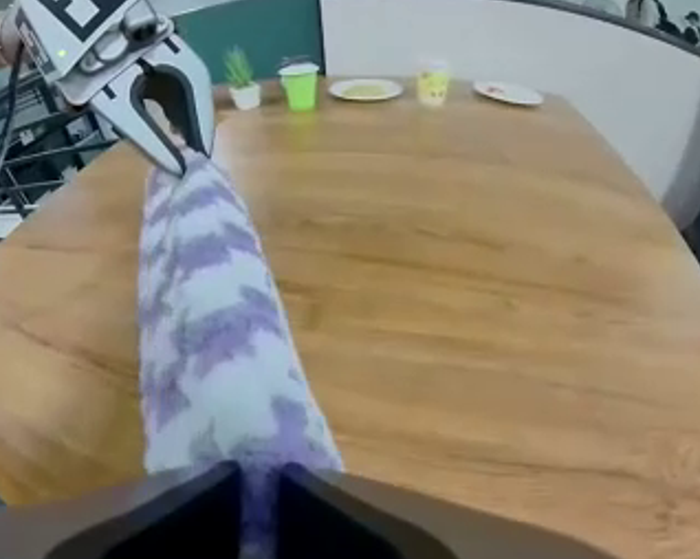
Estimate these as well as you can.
- Is point 476,436 more distant from the camera than 8 cm? (Y/N)
- Y
- So is point 128,256 further from the camera than 20 cm, would you say? (Y/N)
- Y
- What's the depth to point 513,155, in cm?
- approximately 48.2 cm
- I'm trying to tell which is farther from the camera, point 252,181 or point 73,278.
- point 252,181
- Relative to the camera, is point 93,351 nearer than point 128,210? (Y/N)
- Y
- Please estimate how far point 476,436 lies from point 252,181. [cm]
- approximately 38.2 cm
